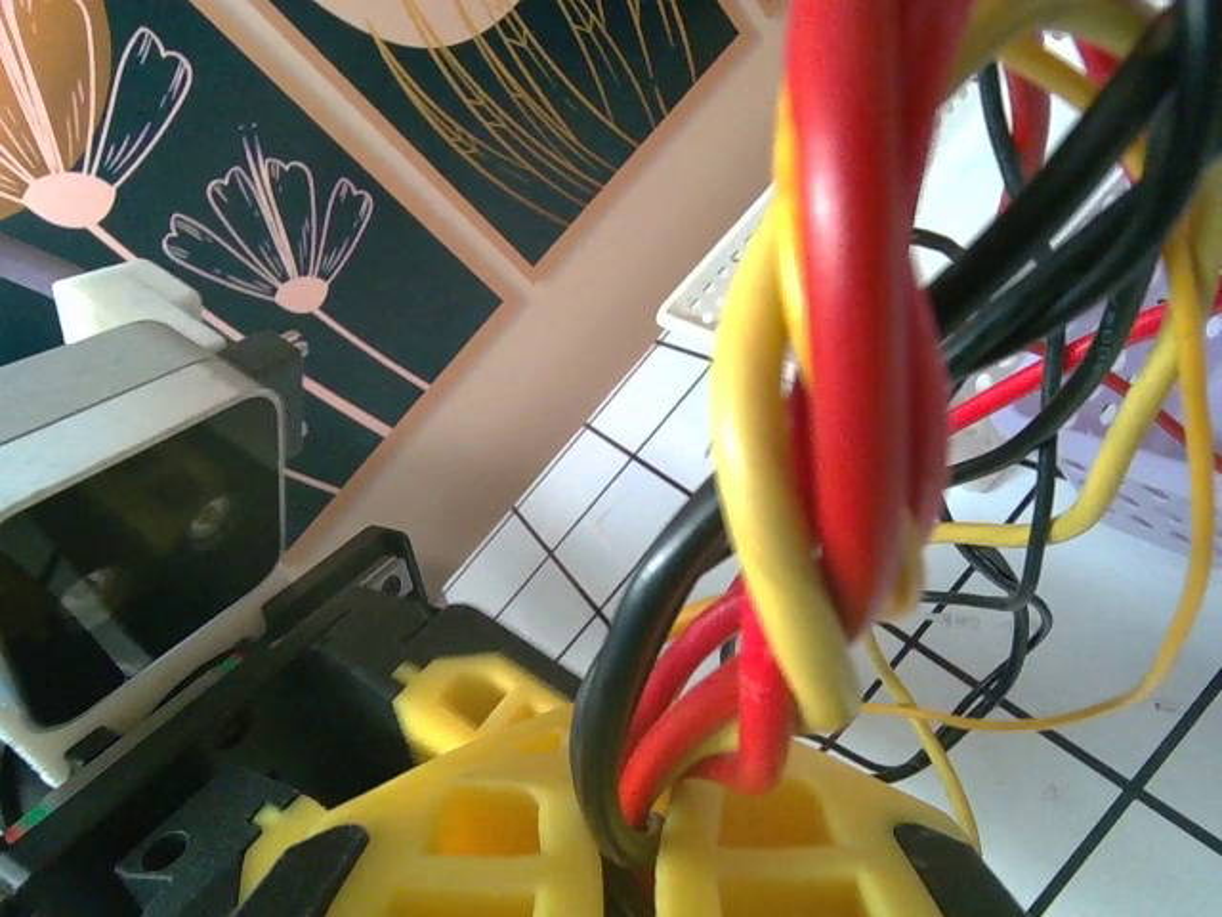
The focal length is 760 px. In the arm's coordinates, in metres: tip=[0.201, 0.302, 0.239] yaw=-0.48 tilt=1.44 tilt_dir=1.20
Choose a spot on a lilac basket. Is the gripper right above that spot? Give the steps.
Lilac basket: at (1148, 507)
Going straight down, the gripper lands: below the picture
Gap right in the picture ≈ 0.087 m
Gap up in the picture ≈ 0.153 m
Picture right, in the arm's axes = (cos(yaw), sin(yaw)) = (cos(-0.48), sin(-0.48)) = (0.887, -0.462)
Picture up, in the arm's axes = (-sin(yaw), cos(yaw)) = (0.462, 0.887)
Move = gap right × picture right + gap up × picture up = 0.087 × (0.887, -0.462) + 0.153 × (0.462, 0.887) = (0.148, 0.096) m
Target = tip + move = (0.201, 0.302) + (0.148, 0.096) = (0.349, 0.398) m
Distance to move = √(0.148² + 0.096²) = 0.176 m
Lined up (within 0.02 m)? 0.176 ≥ 0.02, so no
